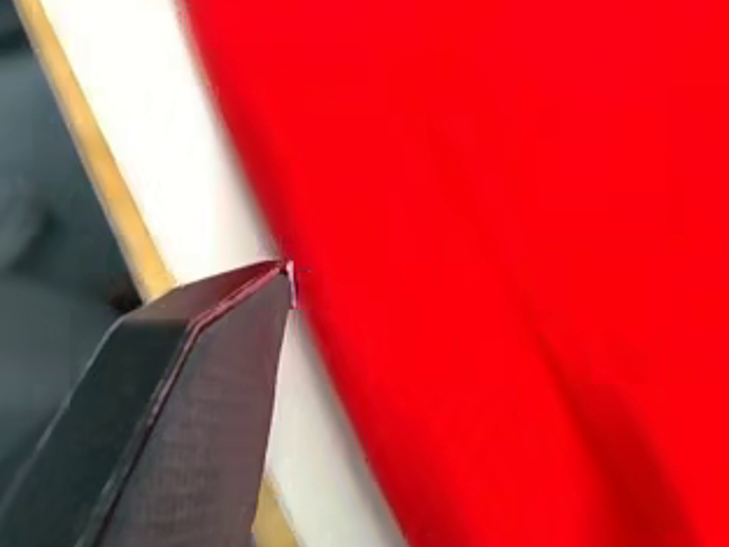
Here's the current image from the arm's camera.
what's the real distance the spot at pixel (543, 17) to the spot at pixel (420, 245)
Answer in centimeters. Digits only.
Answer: 6.4
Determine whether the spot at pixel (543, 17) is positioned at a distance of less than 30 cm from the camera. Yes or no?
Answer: yes
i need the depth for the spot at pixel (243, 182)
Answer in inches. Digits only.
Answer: 7.7
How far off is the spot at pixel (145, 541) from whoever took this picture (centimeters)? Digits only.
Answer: 6.8
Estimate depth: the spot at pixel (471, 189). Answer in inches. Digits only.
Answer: 7.1
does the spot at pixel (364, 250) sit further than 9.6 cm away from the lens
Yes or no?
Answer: yes
